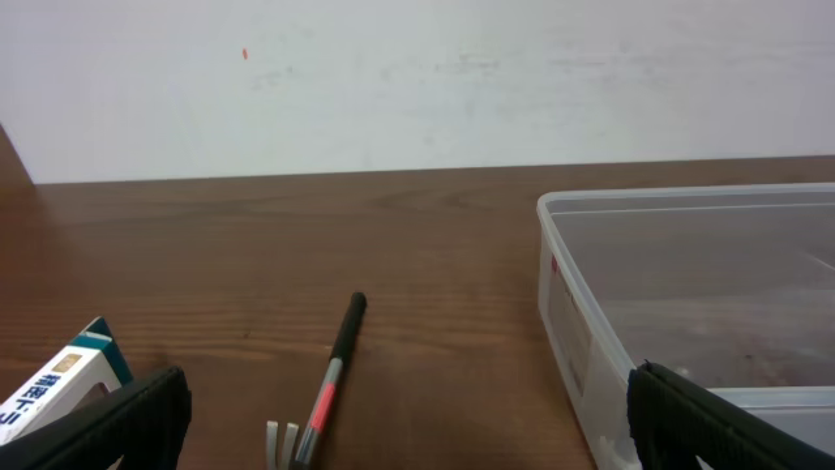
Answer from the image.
the container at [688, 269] ahead of fingertips along the gripper's axis:
23 cm
the container offset left or right of the jaws:
23 cm right
